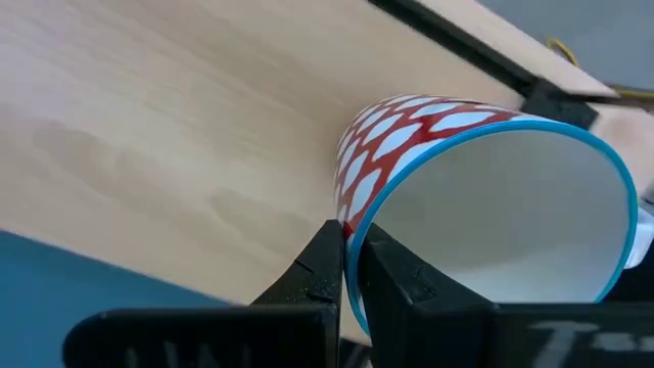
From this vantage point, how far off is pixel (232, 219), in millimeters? 199 millimeters.
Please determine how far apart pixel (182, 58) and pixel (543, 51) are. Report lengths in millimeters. 235 millimeters.
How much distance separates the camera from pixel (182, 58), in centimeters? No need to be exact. 17 centimeters.
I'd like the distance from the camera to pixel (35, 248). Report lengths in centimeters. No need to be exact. 23 centimeters.
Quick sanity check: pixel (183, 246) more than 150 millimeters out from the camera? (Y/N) Y.
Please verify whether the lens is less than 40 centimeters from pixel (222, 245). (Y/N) Y.
